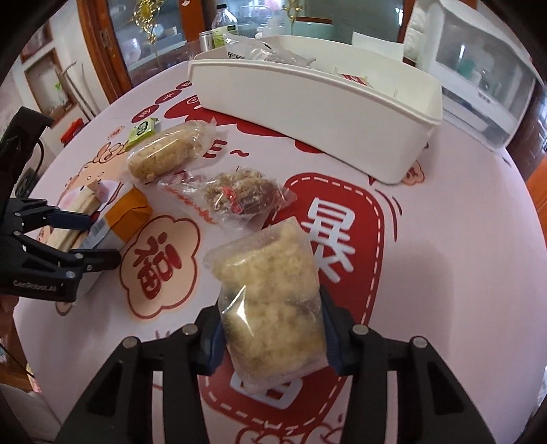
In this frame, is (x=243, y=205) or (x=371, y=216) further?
(x=371, y=216)

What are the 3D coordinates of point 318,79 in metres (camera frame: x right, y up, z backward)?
(0.034, 0.123, -0.128)

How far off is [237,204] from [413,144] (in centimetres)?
14.0

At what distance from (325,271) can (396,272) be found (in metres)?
0.06

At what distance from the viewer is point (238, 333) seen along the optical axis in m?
0.09

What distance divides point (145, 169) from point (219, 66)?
0.458 feet

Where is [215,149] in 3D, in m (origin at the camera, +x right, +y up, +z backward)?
(-0.064, 0.093, -0.209)

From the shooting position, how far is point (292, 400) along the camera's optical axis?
10.0cm

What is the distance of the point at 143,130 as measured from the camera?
221 millimetres

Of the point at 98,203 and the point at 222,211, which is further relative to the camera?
the point at 98,203

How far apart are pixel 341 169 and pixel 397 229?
7.7 cm

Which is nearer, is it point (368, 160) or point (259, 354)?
point (259, 354)

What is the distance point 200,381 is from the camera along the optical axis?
0.11 meters

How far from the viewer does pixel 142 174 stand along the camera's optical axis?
0.588 feet

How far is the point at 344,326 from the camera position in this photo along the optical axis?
79 millimetres

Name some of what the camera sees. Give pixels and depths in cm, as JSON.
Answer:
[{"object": "pale round rice cake", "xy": [168, 154], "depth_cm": 17.6}, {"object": "white bin", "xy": [318, 113], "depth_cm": 15.9}, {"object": "pink printed tablecloth", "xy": [444, 273], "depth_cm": 13.3}]

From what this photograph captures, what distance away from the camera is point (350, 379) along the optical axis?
10.4 cm

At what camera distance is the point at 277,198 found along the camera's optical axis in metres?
0.15
